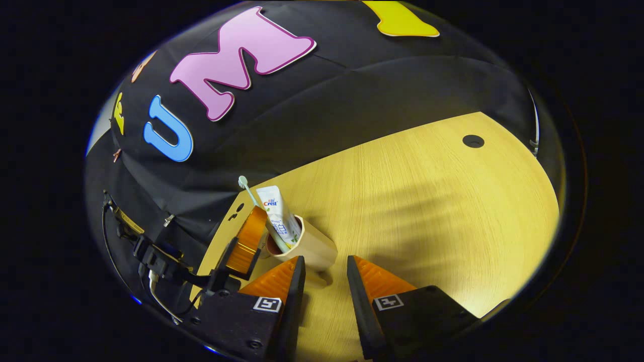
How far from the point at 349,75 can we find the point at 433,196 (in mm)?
325

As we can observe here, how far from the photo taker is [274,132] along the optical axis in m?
0.431

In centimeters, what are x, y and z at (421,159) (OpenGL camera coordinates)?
(21.3, 6.4, -29.7)

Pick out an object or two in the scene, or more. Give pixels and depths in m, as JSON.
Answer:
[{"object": "wooden desktop", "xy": [427, 201], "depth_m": 0.226}, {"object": "cup", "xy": [304, 246], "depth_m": 0.205}, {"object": "toothpaste", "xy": [279, 219], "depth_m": 0.203}]

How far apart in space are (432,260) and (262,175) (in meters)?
0.633

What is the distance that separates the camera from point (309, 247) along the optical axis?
212 millimetres

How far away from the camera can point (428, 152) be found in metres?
0.297

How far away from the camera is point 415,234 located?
0.202 metres

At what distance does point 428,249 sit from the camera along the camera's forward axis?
173mm

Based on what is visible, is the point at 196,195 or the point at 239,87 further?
the point at 196,195

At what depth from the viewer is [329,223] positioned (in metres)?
0.320

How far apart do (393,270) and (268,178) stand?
0.599 meters

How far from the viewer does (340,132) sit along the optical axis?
0.431 meters

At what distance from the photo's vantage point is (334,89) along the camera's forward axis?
30.9cm

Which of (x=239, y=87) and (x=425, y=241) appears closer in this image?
(x=425, y=241)

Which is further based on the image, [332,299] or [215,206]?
[215,206]

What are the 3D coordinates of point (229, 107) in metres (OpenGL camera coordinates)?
(-0.253, 0.239, -0.335)

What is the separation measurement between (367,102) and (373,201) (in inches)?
10.41
